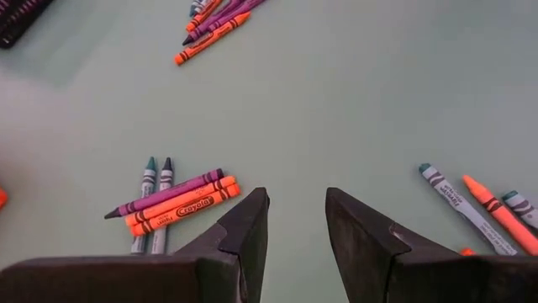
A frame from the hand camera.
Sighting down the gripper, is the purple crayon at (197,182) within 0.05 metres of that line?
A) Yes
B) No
B)
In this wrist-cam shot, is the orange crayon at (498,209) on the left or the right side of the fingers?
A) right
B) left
A)
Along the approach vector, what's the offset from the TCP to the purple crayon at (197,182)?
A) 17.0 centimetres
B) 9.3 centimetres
B)
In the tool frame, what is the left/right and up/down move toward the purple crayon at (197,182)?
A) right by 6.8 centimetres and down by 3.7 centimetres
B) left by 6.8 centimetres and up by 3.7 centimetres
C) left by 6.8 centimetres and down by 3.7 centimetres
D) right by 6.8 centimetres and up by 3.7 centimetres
C)
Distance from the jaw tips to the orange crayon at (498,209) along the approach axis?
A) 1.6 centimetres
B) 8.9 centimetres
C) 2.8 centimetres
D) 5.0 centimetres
D)
